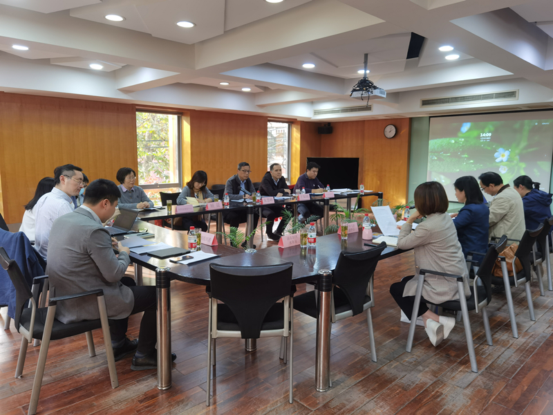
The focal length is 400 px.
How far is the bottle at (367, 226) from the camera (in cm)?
353.0
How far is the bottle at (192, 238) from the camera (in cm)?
293.9
